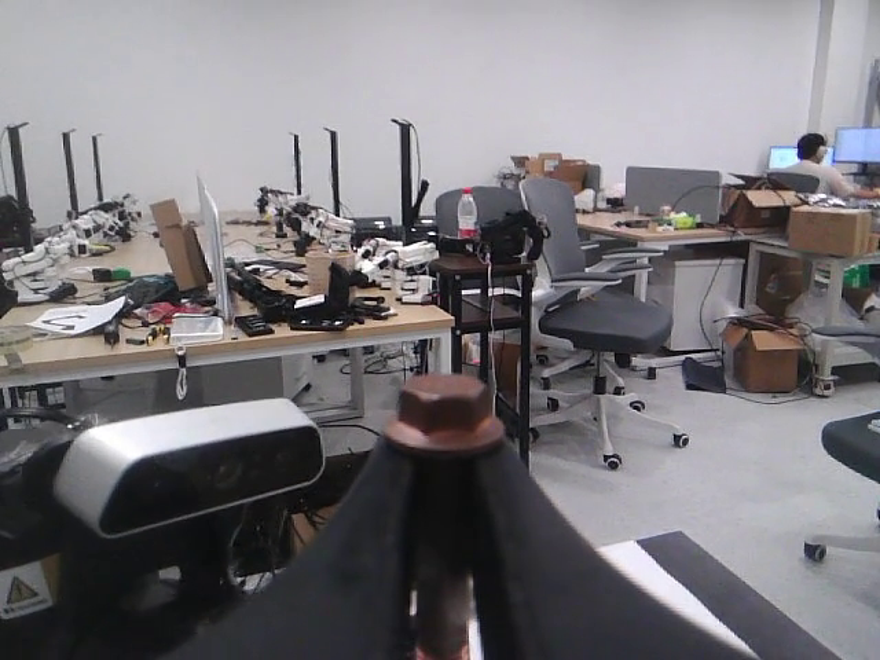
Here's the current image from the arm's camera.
How is the rusty bolt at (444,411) positioned relative to the camera? Give its x, y, z in inches, where the axes are x right, y down, z forward.
(0.0, 0.7, 4.2)
